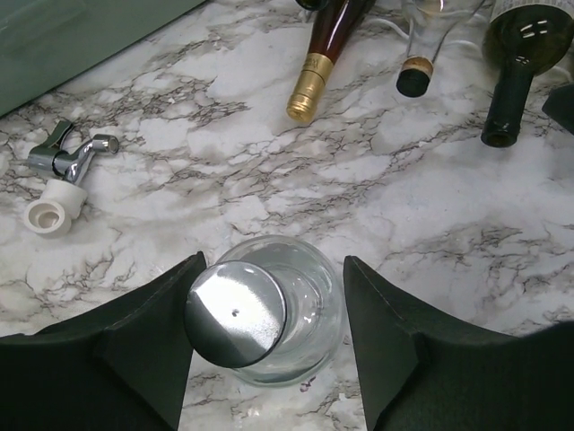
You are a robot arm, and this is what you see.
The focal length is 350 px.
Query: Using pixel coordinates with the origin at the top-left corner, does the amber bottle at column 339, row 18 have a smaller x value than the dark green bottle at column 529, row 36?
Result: yes
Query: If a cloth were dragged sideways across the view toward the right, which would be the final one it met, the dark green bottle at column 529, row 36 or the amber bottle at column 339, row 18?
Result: the dark green bottle
